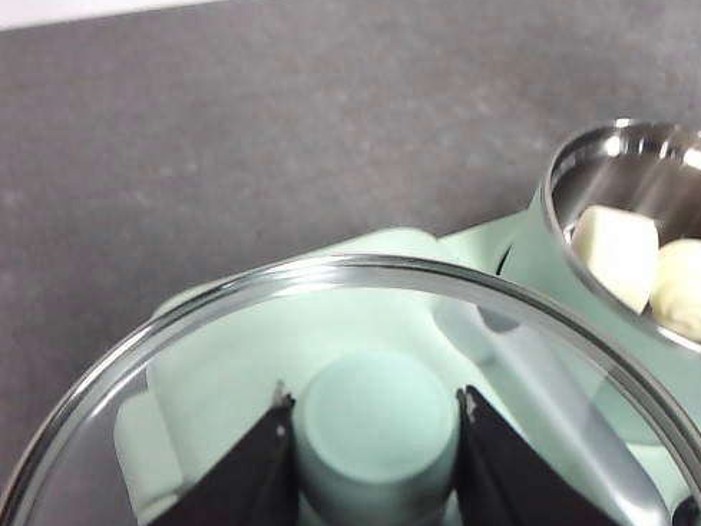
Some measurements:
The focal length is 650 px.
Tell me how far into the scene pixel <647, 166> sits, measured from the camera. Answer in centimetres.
37.3 centimetres
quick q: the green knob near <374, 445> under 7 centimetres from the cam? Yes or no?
no
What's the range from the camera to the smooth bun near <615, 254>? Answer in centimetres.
32.7 centimetres
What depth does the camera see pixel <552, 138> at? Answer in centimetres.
56.7 centimetres
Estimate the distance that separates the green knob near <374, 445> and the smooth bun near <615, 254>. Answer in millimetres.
261 millimetres
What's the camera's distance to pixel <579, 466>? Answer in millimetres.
192 millimetres
